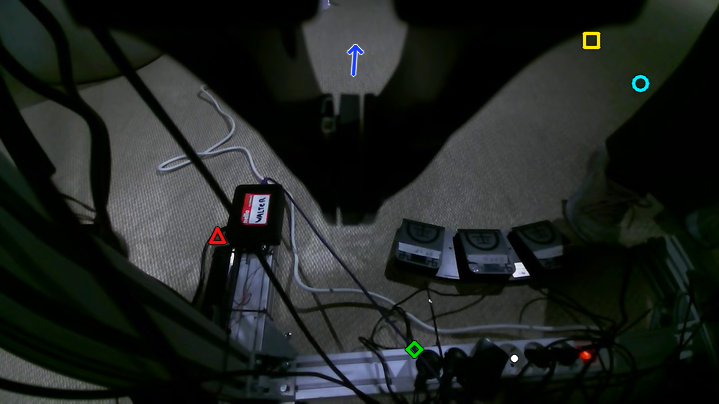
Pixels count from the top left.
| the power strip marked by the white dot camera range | 44.8 cm. |
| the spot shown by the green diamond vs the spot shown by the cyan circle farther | The spot shown by the cyan circle. |
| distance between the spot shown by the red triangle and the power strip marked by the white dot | 61.1 cm. |
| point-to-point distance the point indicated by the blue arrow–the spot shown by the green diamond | 90.8 cm. |
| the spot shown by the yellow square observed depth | 114.6 cm. |
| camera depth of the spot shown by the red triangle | 68.4 cm. |
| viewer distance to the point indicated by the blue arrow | 99.5 cm. |
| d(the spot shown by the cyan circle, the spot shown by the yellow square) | 26.6 cm. |
